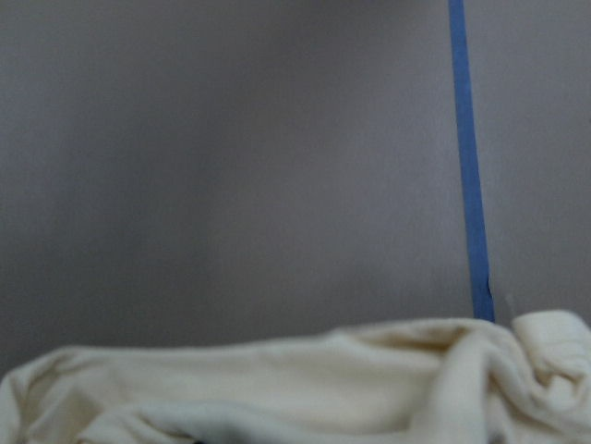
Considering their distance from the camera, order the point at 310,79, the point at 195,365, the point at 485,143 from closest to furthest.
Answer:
the point at 195,365 → the point at 485,143 → the point at 310,79

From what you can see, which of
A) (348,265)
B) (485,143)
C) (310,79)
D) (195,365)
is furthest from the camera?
(310,79)

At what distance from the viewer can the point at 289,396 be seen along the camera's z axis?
0.664ft

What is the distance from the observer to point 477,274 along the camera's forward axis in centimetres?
22.4

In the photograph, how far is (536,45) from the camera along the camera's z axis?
0.298m

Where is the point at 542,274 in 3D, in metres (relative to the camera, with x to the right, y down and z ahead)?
(0.129, 0.028, 0.224)

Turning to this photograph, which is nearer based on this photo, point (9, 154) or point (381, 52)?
point (9, 154)

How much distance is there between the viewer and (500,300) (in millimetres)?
218

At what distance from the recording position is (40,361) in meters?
0.207

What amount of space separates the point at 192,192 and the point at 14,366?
12.4 centimetres

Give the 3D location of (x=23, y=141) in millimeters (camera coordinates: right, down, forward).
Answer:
(-173, -50, 269)

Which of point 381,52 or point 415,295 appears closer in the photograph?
point 415,295

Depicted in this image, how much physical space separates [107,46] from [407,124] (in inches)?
8.57

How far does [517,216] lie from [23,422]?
27.3 cm

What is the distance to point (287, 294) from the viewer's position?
0.222 m

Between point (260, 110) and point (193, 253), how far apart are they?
105 millimetres

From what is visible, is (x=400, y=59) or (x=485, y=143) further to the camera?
(x=400, y=59)

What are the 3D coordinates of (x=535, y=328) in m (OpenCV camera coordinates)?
(0.117, 0.053, 0.209)

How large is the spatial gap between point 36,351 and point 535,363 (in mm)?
242

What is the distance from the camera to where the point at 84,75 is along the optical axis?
29.3cm

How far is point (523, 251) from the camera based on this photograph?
230 mm

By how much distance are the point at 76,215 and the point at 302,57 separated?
178mm

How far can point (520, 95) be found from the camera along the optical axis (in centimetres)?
27.8
